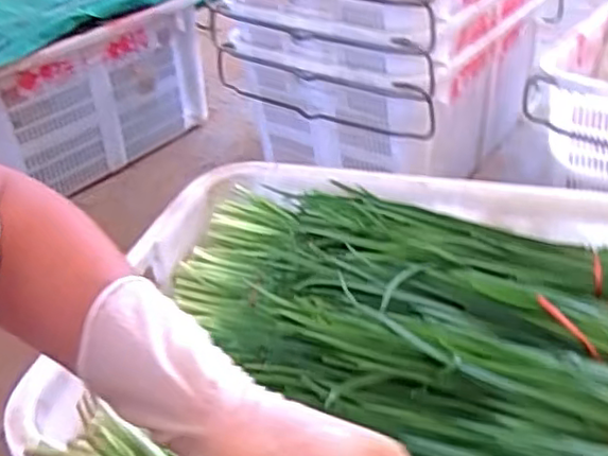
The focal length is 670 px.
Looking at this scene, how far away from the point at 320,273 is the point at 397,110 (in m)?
0.461

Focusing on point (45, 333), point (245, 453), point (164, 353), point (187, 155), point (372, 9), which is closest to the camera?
point (245, 453)

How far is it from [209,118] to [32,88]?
0.468 meters

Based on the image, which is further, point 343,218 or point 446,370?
point 343,218

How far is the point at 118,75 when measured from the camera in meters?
1.379

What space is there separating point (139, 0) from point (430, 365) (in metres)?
1.019

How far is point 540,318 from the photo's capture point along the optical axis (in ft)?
2.324

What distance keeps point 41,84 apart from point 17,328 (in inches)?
37.75

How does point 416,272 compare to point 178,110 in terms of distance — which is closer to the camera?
point 416,272

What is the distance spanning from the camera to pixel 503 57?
1264 millimetres

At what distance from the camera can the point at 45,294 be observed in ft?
1.296

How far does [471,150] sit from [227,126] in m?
0.607

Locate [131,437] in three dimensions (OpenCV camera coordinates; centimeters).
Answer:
(-9.9, 12.0, 42.1)

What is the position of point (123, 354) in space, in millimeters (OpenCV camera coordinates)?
(-88, 61, 355)

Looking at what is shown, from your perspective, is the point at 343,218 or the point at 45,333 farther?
the point at 343,218

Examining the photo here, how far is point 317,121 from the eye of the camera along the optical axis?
123.2cm

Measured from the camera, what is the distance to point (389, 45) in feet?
3.356

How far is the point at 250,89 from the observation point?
4.133 feet

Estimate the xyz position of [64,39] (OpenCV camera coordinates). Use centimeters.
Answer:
(-43.0, -34.4, 124.2)

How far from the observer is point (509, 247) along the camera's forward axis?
30.91 inches

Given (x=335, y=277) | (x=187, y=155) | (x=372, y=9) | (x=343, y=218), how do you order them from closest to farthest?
(x=335, y=277), (x=343, y=218), (x=372, y=9), (x=187, y=155)

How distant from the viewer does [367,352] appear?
666 mm

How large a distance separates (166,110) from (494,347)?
1.046 metres
